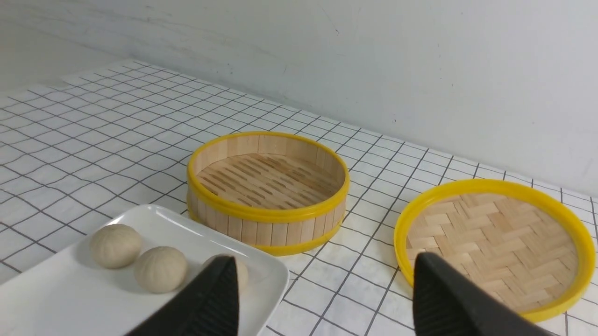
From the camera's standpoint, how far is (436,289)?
0.325 ft

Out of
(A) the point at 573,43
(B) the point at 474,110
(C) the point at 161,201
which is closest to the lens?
(C) the point at 161,201

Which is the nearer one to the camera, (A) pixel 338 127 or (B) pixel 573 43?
(B) pixel 573 43

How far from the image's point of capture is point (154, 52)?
42.48 inches

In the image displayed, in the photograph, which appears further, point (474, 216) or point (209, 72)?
point (209, 72)

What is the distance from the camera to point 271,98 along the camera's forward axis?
0.963 meters

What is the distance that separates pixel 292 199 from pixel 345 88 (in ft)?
1.179

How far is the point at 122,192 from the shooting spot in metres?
0.604

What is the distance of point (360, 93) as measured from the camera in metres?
0.848

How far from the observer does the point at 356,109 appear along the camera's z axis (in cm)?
86.8

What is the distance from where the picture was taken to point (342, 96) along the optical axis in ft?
2.859

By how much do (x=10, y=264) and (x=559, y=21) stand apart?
2.613ft

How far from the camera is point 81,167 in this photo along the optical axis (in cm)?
64.6

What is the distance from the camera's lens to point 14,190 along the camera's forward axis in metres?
0.580

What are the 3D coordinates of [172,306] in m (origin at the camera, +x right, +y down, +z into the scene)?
(-0.028, 0.027, 0.088)

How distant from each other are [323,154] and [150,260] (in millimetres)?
311

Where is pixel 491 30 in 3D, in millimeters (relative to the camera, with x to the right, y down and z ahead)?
(296, -236, 687)

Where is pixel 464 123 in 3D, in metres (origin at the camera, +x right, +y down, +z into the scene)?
(0.285, -0.095, 0.774)

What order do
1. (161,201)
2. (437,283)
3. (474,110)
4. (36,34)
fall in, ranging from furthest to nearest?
(36,34), (474,110), (161,201), (437,283)

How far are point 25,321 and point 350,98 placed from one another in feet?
2.148

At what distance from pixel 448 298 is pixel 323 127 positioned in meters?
0.776

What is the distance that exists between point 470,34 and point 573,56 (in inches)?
6.15

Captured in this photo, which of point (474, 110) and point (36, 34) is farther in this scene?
point (36, 34)
